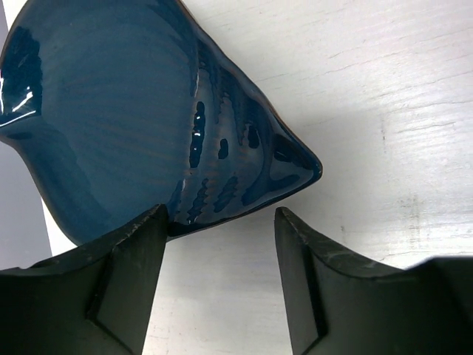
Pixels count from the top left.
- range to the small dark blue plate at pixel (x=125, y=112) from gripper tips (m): 0.08
